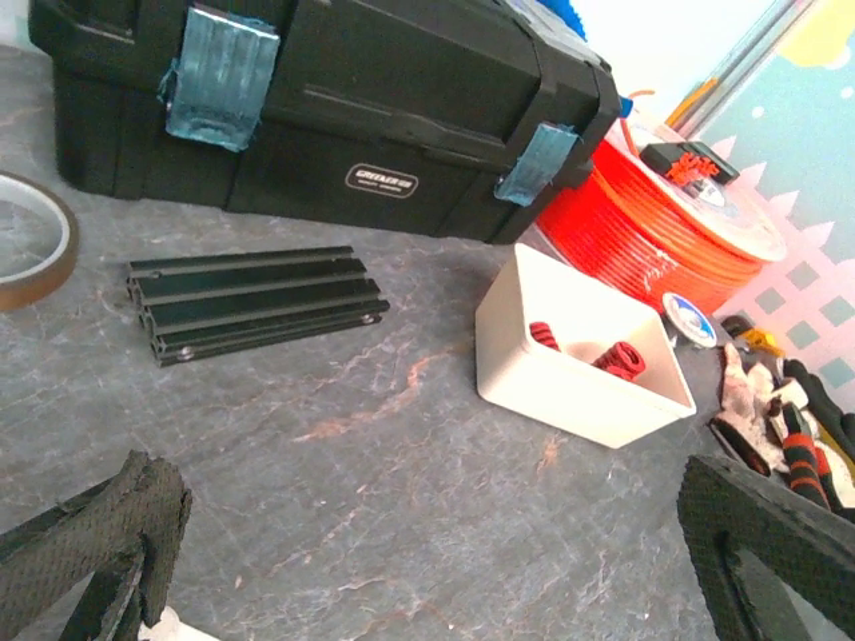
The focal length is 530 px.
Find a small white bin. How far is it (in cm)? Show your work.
Location: (551, 386)
Endpoints: (477, 309), (694, 413)
Apparent span = sqrt((694 - 477)^2 + (413 - 309)^2) = 241 px
Actual span: about 17.2 cm
Distance = focal length * actual span / apparent span = 530 * 17.2 / 241 = 37.8 cm
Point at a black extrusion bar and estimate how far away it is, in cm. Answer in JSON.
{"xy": [177, 287], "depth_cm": 28.5}
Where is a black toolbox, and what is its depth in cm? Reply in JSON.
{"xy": [434, 92], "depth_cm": 34.6}
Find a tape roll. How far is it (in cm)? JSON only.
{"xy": [22, 287], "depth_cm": 24.8}
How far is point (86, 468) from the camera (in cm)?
22.5
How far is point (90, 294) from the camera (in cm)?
27.7
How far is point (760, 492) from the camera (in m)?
0.08
